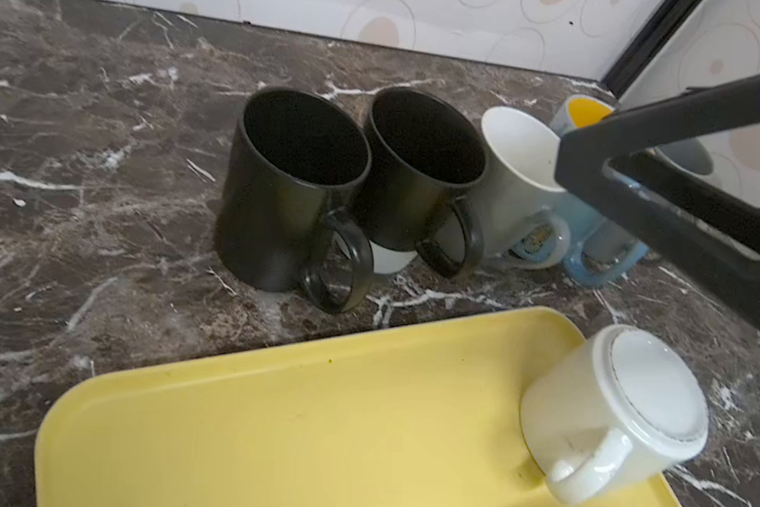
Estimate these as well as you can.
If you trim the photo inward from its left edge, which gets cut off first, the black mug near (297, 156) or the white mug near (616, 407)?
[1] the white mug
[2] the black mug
[2] the black mug
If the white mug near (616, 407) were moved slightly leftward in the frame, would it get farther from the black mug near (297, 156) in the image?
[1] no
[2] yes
[1] no
